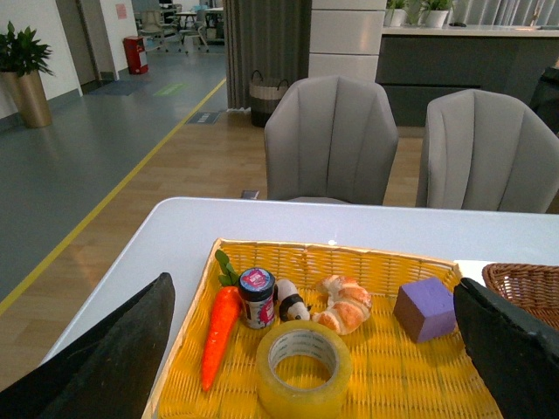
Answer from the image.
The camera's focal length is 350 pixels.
Between the tape at x=304, y=368 and the spot at pixel x=93, y=401, the greater distance from the camera belongs to the tape at x=304, y=368.
Between the spot at pixel x=126, y=260 and the spot at pixel x=260, y=321, the greater distance from the camera belongs to the spot at pixel x=126, y=260.
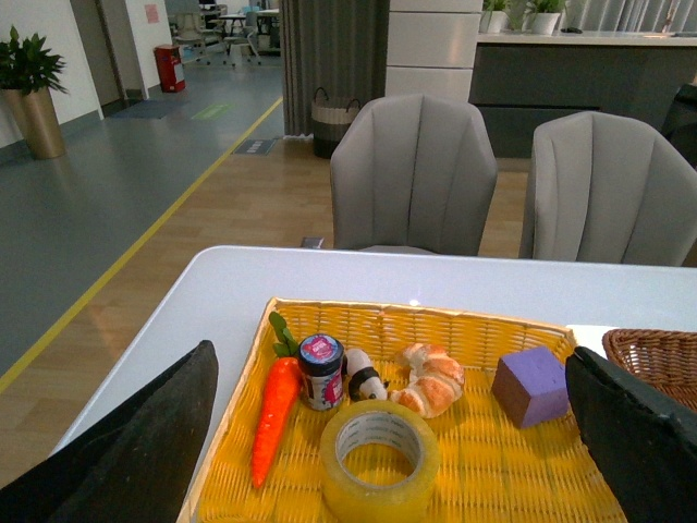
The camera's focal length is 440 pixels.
Between the spot at pixel x=248, y=256 and the tape at x=376, y=496, the greater distance from the camera belongs to the spot at pixel x=248, y=256.
Between the spot at pixel x=364, y=409 and the spot at pixel x=407, y=123, the greater distance from the camera belongs to the spot at pixel x=407, y=123.
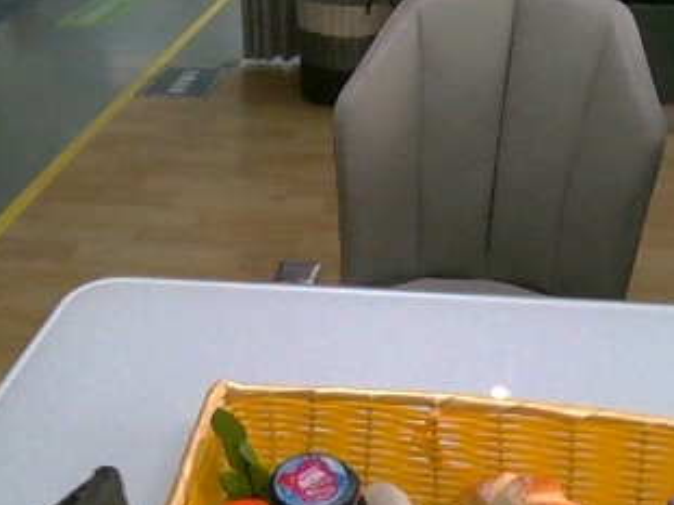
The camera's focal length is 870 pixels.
Between the spot at pixel x=640, y=503 and the spot at pixel x=412, y=48, the greater distance from the camera belongs to the spot at pixel x=412, y=48.
Between the spot at pixel x=42, y=404 and the spot at pixel x=594, y=209, the greater distance from the camera belongs to the spot at pixel x=594, y=209.
